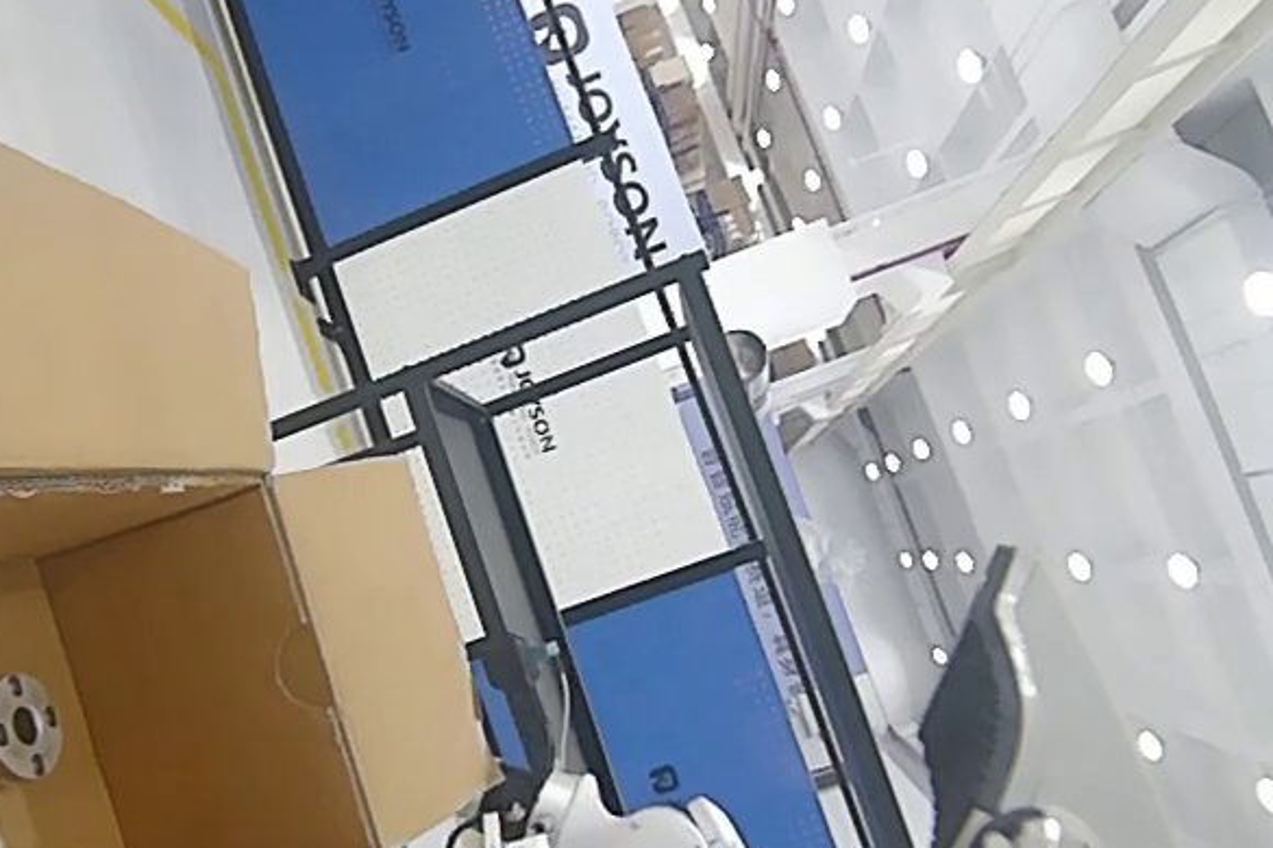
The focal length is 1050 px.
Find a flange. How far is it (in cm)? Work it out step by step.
Location: (29, 720)
Edges: (6, 674), (37, 780)
Span in pixels = sqrt((37 - 6)^2 + (780 - 674)^2) = 110 px
True span: about 5.8 cm
Distance from the camera = focal length * true span / span in pixels = 1050 * 5.8 / 110 = 55.4 cm
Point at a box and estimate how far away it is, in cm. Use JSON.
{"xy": [109, 653], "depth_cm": 61.2}
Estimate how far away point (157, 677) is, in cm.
60.8
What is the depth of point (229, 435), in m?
0.542
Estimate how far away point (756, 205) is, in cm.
589.7
